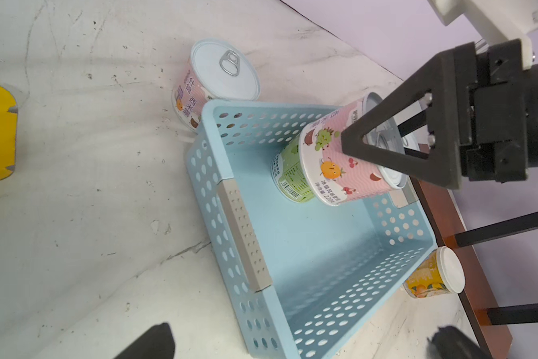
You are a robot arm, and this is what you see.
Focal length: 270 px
Tell me whether the pink can at (x=220, y=74) is above or below the gripper axis in the wrist view, and how far. In centimetres, please. Round it.
Answer:
Up 6 cm.
Does the pink can at (x=220, y=74) appear on the left or right relative to the tool tip?
Answer:
Left.
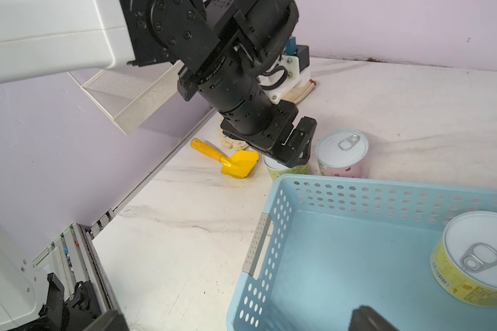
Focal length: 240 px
Does the can at (x=491, y=259) appear on the left or right relative to the tool tip?
Answer:
Right.
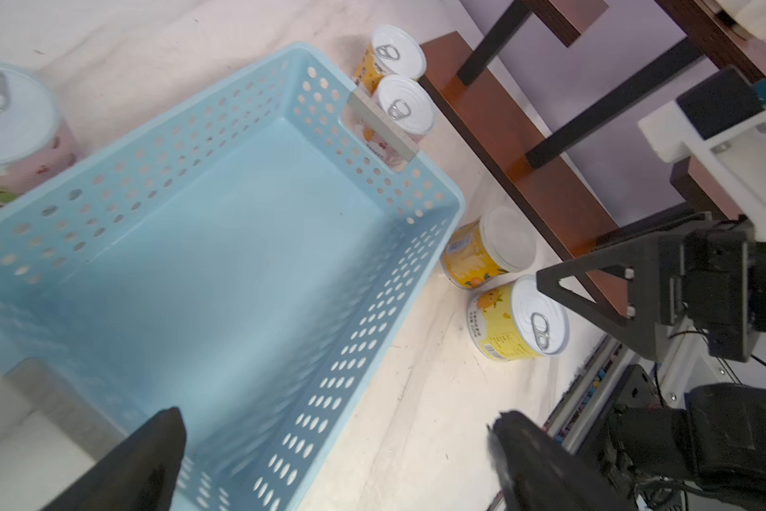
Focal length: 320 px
Does the basket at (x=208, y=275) appear on the left or right relative to the tool tip?
Answer:
Left.
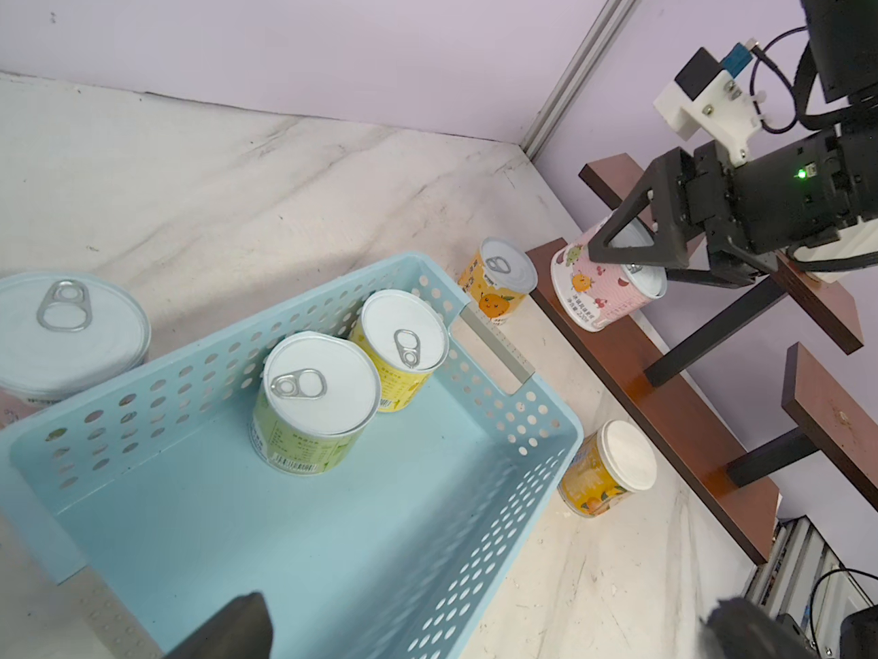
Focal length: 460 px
Does the pink can at (x=603, y=291) appear on the left or right relative to the tool tip?
Answer:
Right.
